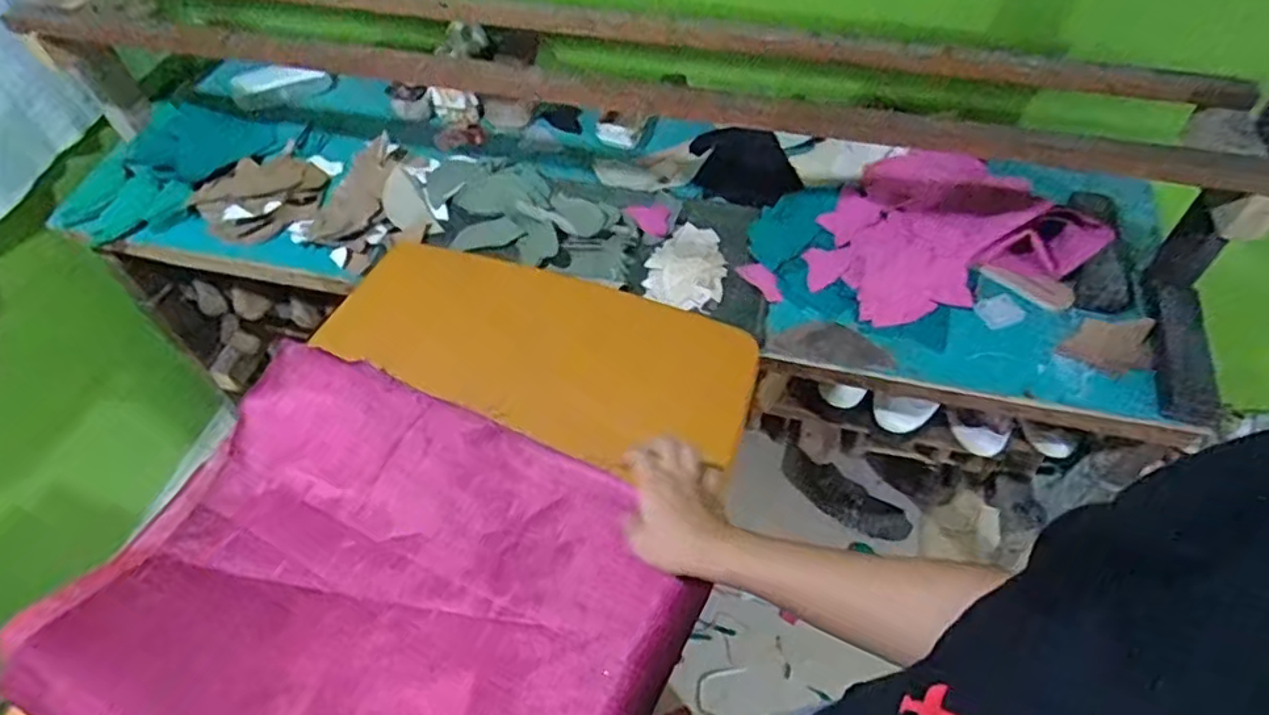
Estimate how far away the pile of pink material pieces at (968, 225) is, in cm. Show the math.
Endpoints: (807, 278), (1115, 231)
True span ≈ 42.3 cm
Span in the image = √((1115 − 807)² + (278 − 231)²) = 312 px
Focal length ≈ 740 px
Depth = focal length × true span / span in the image = 740 × 42.3 / 312 = 100.3 cm
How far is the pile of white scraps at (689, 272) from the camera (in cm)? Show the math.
Endpoints: (686, 222), (686, 311)
True span ≈ 12.0 cm
Span in the image = 311 − 222 = 89 px
Depth = focal length × true span / span in the image = 740 × 12.0 / 89 = 99.8 cm
